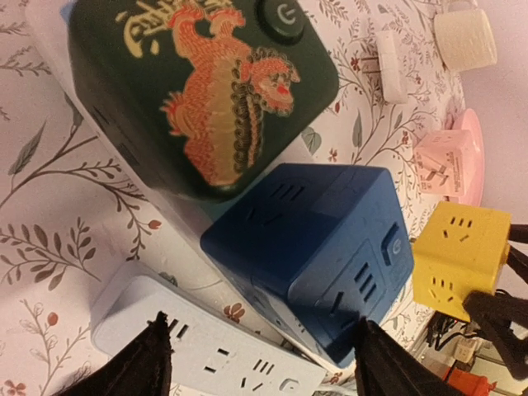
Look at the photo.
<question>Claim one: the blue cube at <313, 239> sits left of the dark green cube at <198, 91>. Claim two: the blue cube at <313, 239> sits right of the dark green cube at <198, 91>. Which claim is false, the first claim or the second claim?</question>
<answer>the first claim</answer>
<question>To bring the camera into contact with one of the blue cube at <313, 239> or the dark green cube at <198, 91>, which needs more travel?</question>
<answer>the blue cube</answer>
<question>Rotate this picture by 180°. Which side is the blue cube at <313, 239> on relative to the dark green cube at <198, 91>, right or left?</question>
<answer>left</answer>
